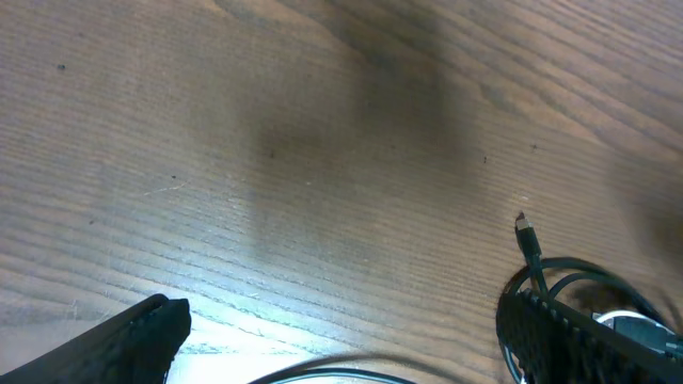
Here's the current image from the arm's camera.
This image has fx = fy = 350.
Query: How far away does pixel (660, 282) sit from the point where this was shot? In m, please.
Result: roughly 0.248 m
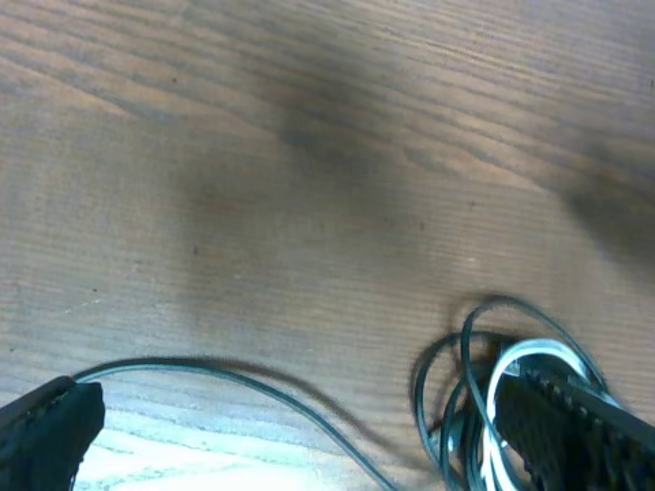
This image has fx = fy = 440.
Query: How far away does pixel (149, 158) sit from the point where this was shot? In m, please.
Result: roughly 0.245 m
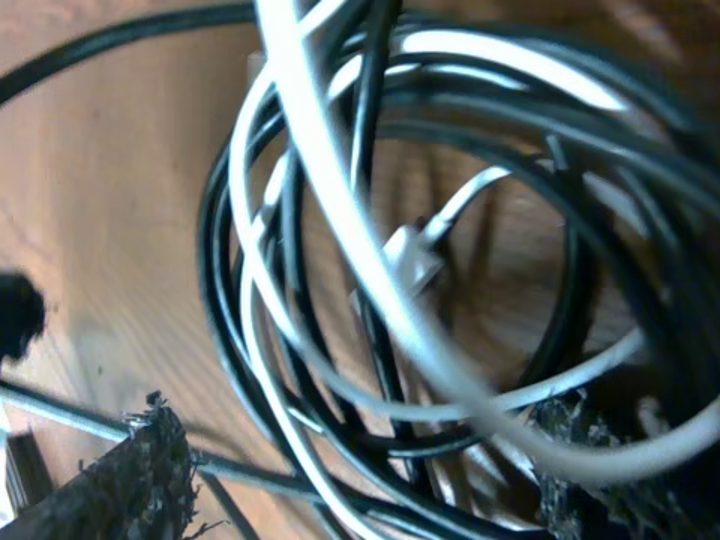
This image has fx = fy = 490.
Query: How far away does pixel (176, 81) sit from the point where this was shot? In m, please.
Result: roughly 0.211 m
